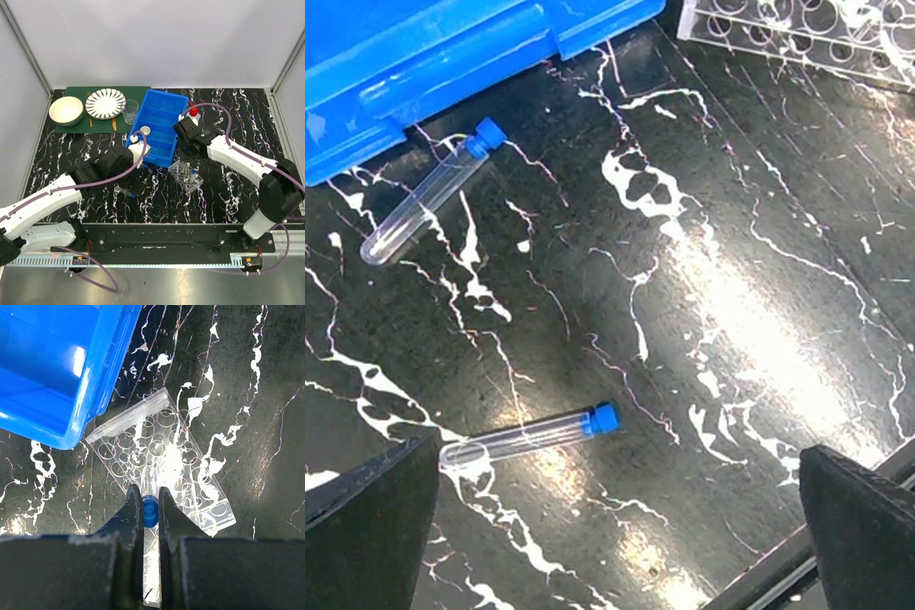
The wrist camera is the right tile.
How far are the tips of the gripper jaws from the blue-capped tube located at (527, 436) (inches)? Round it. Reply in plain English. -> That's about 6 inches.
